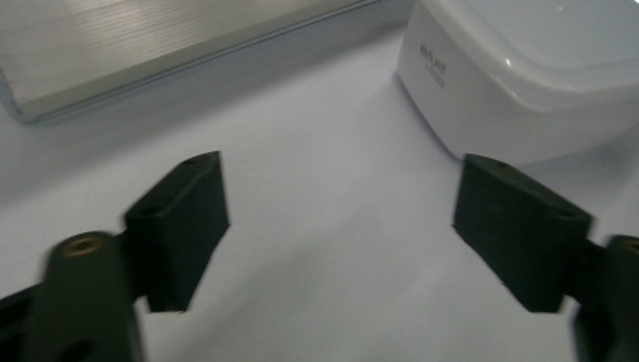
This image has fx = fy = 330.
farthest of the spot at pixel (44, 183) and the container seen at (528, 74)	spot at pixel (44, 183)
